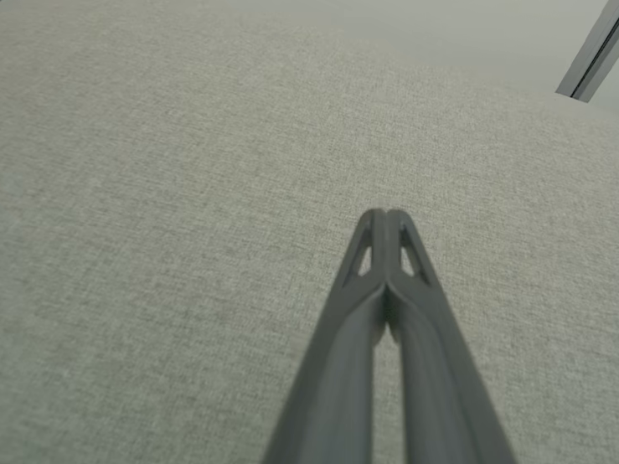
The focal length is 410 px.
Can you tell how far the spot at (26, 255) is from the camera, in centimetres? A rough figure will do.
18

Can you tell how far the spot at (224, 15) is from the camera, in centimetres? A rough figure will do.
37

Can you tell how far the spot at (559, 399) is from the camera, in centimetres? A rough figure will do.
15

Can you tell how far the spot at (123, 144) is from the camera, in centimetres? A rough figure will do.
22

